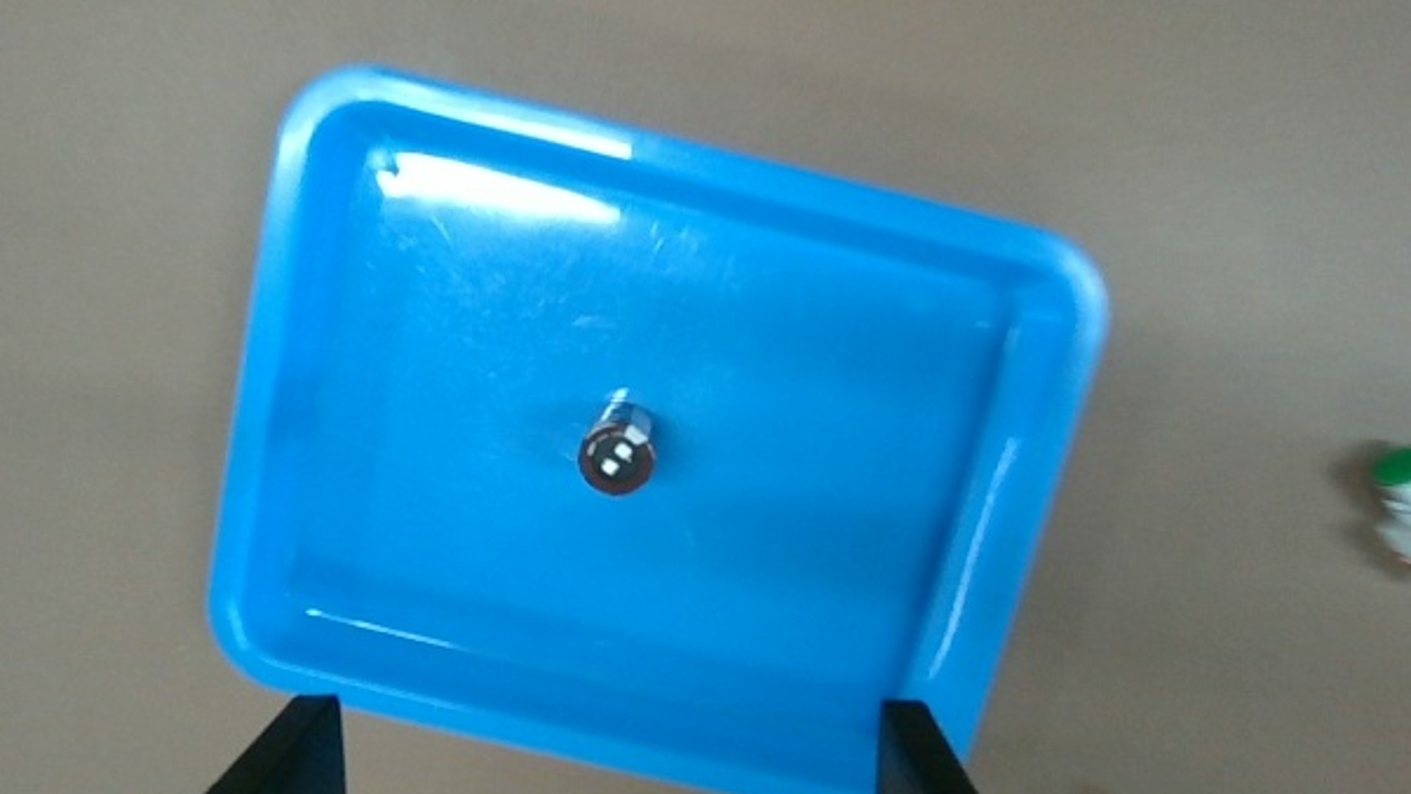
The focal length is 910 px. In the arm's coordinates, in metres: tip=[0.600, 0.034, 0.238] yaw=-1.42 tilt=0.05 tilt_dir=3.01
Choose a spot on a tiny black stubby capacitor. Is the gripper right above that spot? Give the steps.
Tiny black stubby capacitor: at (616, 456)
Where the gripper would land: (652, 472)
Offset right in the image ≈ -0.013 m
Offset up in the image ≈ 0.015 m
Image right, in the arm's axes = (cos(yaw), sin(yaw)) = (cos(-1.42), sin(-1.42)) = (0.150, -0.989)
Image up, in the arm's axes = (-sin(yaw), cos(yaw)) = (0.989, 0.150)
Move = offset right × image right + offset up × image up = -0.013 × (0.150, -0.989) + 0.015 × (0.989, 0.150) = (0.013, 0.015) m
New position = tip + move = (0.600, 0.034) + (0.013, 0.015) = (0.613, 0.049) m
Distance to move = √(0.013² + 0.015²) = 0.01985 m
Lined up (within 0.02 m)? 0.01985 < 0.02, so yes
